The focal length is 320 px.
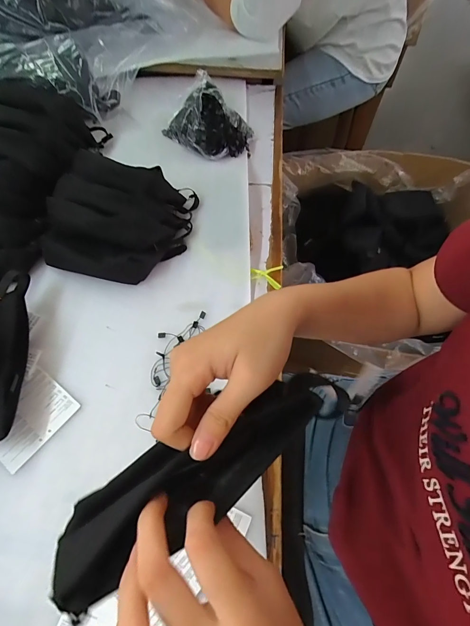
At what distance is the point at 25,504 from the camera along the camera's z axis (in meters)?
0.367

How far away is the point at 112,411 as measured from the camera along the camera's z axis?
41.2cm

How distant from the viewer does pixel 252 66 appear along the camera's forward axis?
68.3 cm

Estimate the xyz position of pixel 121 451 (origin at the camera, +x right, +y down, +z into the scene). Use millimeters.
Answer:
(-138, 168, 392)

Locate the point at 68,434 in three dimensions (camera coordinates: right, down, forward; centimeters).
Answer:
(-20.6, 15.0, 40.0)

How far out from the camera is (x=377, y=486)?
0.969 ft

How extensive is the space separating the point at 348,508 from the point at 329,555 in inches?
2.73

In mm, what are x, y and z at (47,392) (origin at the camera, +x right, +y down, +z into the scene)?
(-244, 104, 420)

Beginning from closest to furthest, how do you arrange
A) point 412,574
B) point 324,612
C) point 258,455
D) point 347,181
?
1. point 258,455
2. point 412,574
3. point 324,612
4. point 347,181

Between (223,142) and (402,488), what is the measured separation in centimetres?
59.1

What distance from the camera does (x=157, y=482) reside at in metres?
0.197

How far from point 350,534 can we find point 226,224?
17.87 inches

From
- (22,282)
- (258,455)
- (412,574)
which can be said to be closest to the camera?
(258,455)

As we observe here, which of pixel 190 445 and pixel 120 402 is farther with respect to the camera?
pixel 120 402

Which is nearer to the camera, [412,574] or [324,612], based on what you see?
[412,574]

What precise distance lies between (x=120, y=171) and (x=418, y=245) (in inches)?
31.32

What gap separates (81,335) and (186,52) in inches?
29.59

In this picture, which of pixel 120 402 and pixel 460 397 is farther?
pixel 120 402

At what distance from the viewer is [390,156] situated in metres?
0.915

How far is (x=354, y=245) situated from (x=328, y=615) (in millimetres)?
774

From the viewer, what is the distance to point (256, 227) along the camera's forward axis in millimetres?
559

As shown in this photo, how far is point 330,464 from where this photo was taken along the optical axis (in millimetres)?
370

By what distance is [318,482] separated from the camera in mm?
384
